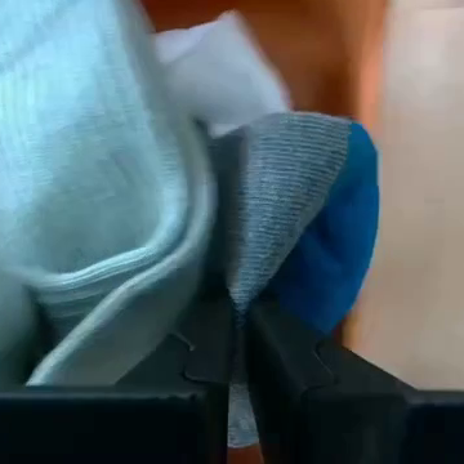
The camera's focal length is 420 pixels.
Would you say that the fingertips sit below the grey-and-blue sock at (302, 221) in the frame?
Yes.
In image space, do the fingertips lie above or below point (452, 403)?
Above.
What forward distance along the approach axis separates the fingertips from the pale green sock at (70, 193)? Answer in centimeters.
0.6cm.
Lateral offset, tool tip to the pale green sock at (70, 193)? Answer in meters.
Left 0.043m.
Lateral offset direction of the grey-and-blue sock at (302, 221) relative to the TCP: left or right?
Right.
